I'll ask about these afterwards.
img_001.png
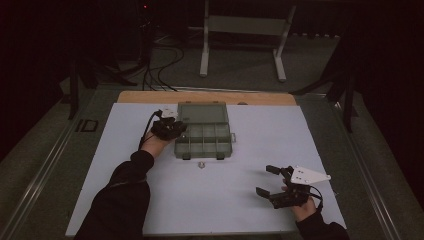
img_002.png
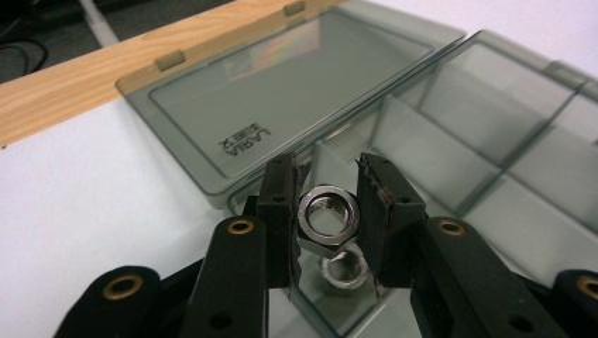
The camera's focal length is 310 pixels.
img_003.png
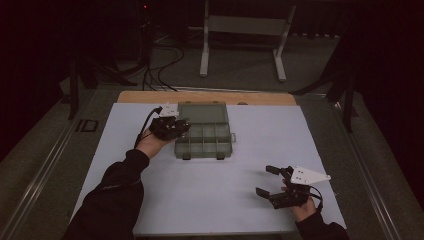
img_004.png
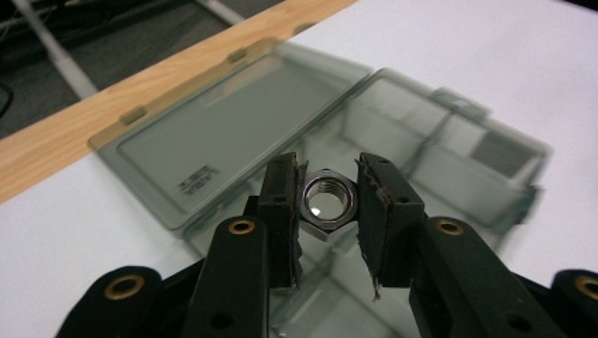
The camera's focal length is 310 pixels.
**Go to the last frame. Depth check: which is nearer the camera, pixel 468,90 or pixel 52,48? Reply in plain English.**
Pixel 468,90 is nearer the lens.

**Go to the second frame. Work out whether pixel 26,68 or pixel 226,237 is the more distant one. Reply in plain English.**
It would be pixel 26,68.

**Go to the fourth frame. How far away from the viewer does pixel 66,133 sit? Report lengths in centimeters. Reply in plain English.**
Looks like 28.6 centimeters.

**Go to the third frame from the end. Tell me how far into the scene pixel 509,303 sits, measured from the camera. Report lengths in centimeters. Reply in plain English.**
Estimated at 4.6 centimeters.

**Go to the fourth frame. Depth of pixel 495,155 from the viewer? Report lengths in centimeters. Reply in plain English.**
Its depth is about 21.8 centimeters.

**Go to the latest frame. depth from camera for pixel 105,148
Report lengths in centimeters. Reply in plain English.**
Approximately 24.2 centimeters.

